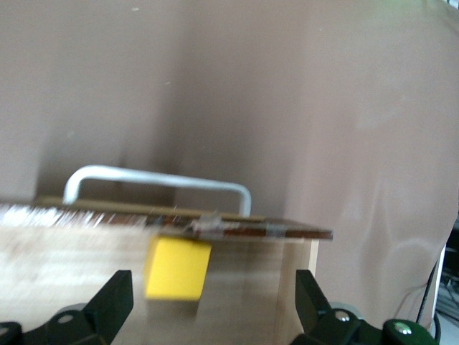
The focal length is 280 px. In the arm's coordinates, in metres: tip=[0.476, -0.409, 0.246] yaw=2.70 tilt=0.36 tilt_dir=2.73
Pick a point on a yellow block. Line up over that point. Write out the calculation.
Yellow block: pixel (177, 261)
Spot straight below the gripper: (185, 239)
Error right in the image ≈ -0.007 m
Error up in the image ≈ -0.020 m
Image right, in the arm's axes = (cos(yaw), sin(yaw)) = (cos(2.70), sin(2.70)) = (-0.904, 0.427)
Image up, in the arm's axes = (-sin(yaw), cos(yaw)) = (-0.427, -0.904)
Move = error right * image right + error up * image up = -0.007 * (-0.904, 0.427) + (-0.020) * (-0.427, -0.904) = (0.015, 0.015) m
Target = tip + move = (0.476, -0.409) + (0.015, 0.015) = (0.491, -0.394) m
Length of the move = sqrt(0.015^2 + 0.015^2) = 0.021 m
Already lined up (within 0.02 m)? 0.021 >= 0.02, so no
